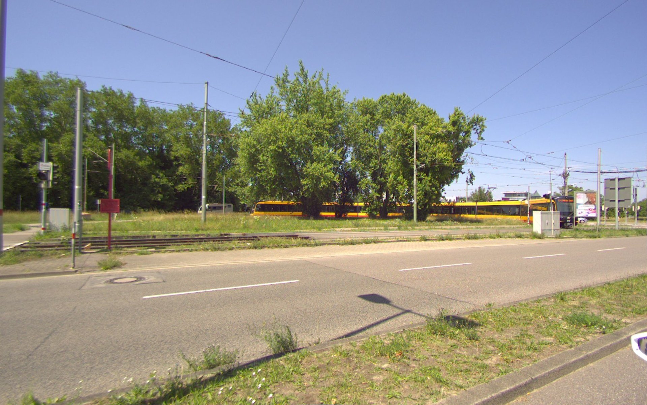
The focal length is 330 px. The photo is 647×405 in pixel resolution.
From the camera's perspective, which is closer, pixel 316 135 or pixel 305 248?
pixel 305 248

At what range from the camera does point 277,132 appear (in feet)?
135

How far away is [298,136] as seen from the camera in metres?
39.4

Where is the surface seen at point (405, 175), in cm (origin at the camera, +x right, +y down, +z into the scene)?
(932, -333, 3905)

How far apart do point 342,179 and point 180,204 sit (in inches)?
1572

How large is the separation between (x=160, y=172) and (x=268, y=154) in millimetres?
32613

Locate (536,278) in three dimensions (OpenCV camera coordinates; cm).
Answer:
(475, 158, 746)

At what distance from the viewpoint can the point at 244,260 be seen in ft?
33.0

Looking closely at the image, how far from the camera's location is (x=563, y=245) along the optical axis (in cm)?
1540

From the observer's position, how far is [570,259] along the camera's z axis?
424 inches

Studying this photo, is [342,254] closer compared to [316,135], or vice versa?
[342,254]

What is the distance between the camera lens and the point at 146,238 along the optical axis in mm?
15136

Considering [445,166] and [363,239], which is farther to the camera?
[445,166]

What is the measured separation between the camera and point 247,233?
784 inches

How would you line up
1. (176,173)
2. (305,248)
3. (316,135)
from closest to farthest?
(305,248) < (316,135) < (176,173)

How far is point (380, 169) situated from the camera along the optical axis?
47.0 metres

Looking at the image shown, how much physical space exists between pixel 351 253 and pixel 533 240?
12.8 metres

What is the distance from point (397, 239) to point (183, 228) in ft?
39.9

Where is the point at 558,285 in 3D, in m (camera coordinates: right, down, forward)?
(4.74, 1.57, 6.75)

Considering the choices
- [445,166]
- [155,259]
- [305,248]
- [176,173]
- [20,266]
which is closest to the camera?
[20,266]

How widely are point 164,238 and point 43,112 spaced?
205 feet

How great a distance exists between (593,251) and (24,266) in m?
18.4

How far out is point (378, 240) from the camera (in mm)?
16029
